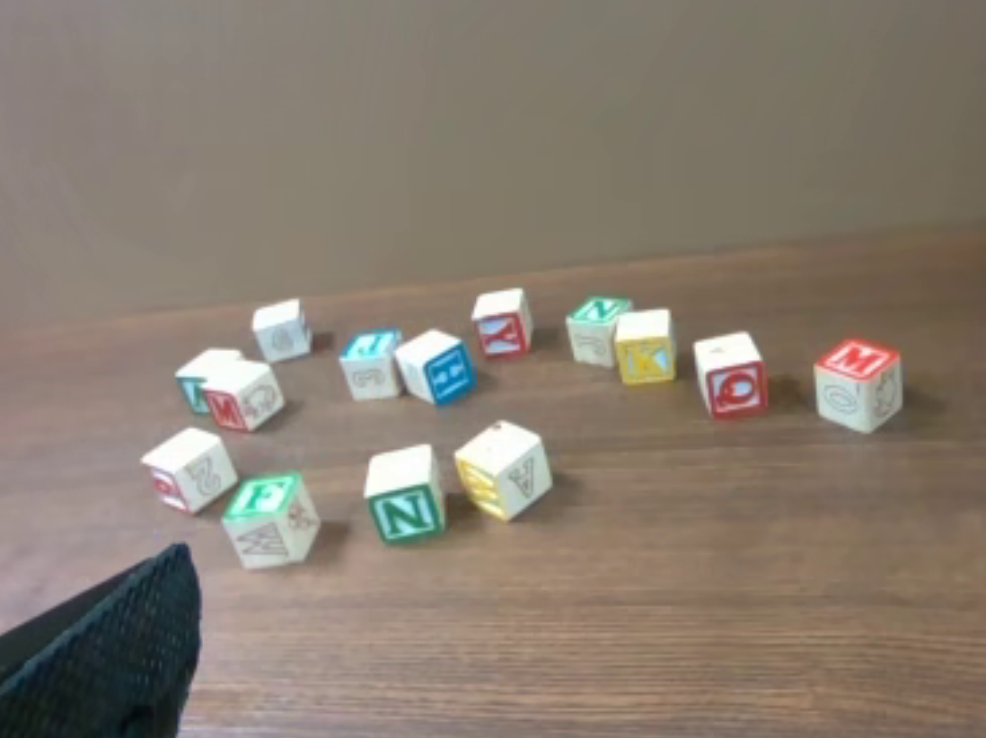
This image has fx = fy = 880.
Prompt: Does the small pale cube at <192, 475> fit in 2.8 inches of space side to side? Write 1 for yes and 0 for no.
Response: 1

